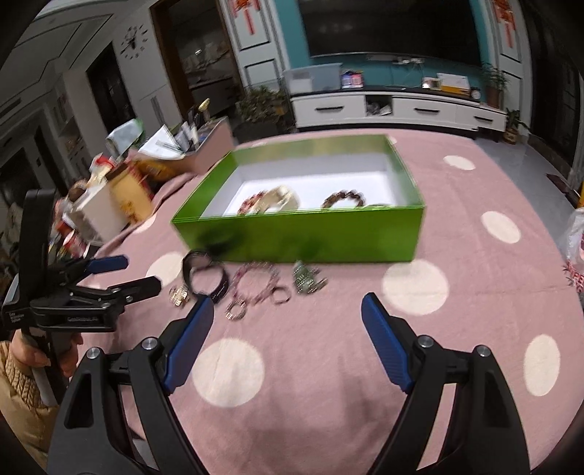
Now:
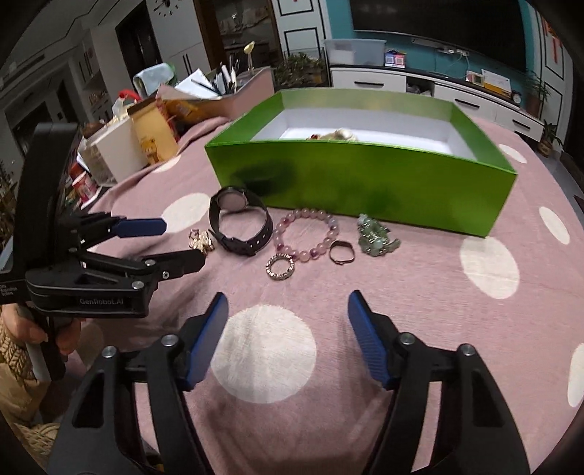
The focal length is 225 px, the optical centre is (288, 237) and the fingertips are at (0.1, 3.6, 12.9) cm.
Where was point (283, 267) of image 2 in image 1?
[238, 310]
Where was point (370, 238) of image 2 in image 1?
[300, 281]
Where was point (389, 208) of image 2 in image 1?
[321, 253]
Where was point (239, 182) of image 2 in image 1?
[202, 246]
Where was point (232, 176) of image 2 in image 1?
[196, 240]
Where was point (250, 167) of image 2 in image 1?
[209, 232]
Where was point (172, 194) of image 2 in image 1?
[152, 254]
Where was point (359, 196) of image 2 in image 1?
[297, 245]
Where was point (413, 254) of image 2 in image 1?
[339, 288]
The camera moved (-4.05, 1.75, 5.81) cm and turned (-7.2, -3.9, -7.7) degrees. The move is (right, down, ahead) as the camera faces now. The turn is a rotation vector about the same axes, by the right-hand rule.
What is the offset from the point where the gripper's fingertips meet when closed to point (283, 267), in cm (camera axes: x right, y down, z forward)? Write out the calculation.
Match in image 1: (238, 310)
Lens distortion: too large to triangulate
Depth by eye ≈ 17.6 cm
Right of the camera = (x − centre x) × depth / focal length = (283 − 288) × 17.6 / 225 = -0.4 cm
Down from the camera = (y − centre y) × depth / focal length = (267 − 237) × 17.6 / 225 = 2.3 cm
From the fingertips = (right, down, depth) − fingertips = (-0.4, 2.3, 17.6) − (0.1, 3.6, 12.9) = (-0.5, -1.3, 4.7) cm
Between the fingers? no
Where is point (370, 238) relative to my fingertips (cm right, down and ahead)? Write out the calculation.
Match in image 1: (300, 281)
Lens distortion: small
Corrected for the turn = (300, 281) rotated by (7.2, 3.9, 7.7) degrees = (311, 255)
Shift in x = 311 − 370 = -59 px
Pixels from centre = 311 − 288 = 23 px
Depth = (focal length × move right − pixels from centre × move ahead) / shift = (225 × (-4.05) − 23 × 5.81) / (-59) = (-911.25 − 133.63) / (-59) = -1044.88 / (-59) = 17.7 cm
Right of the camera ≈ 6.7 cm
Down from the camera ≈ 0.1 cm
From the fingertips = (right, down, depth) − fingertips = (6.7, 0.1, 17.7) − (0.1, 3.6, 12.9) = (6.6, -3.5, 4.8) cm
Between the fingers? no
